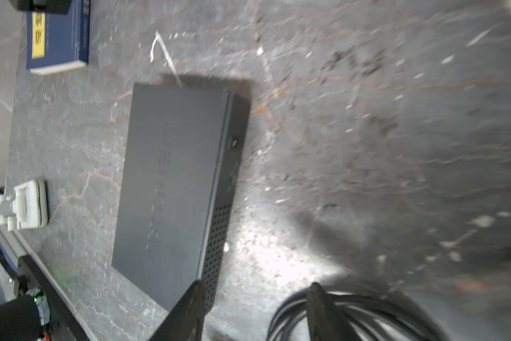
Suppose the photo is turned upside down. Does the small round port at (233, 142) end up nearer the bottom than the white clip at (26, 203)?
yes
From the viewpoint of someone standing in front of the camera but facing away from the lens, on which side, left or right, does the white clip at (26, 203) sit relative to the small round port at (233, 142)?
left
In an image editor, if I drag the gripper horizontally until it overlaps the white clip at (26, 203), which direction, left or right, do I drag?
left
